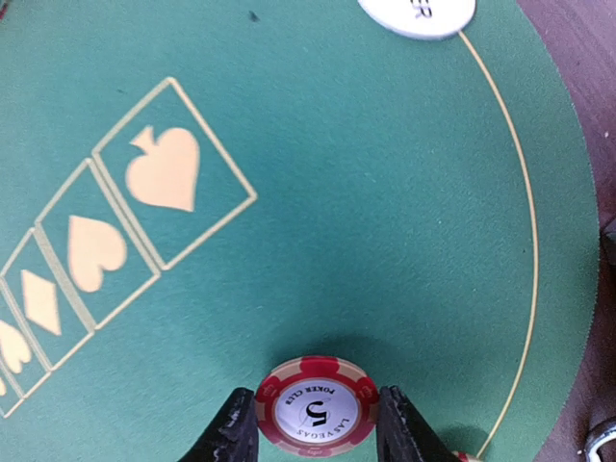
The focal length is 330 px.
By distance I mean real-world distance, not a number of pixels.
the spot at pixel (136, 202) to the spot at pixel (179, 200) straight line: 18 millimeters
distance from camera to the spot at pixel (136, 37): 101 millimeters
the spot at pixel (235, 305) camera range: 106 millimeters
the spot at pixel (179, 200) distance to camera: 104 millimeters
range to the spot at pixel (550, 368): 104 millimeters
the spot at pixel (45, 361) camera distance: 112 millimeters
the spot at pixel (99, 201) distance from viewpoint: 106 millimeters
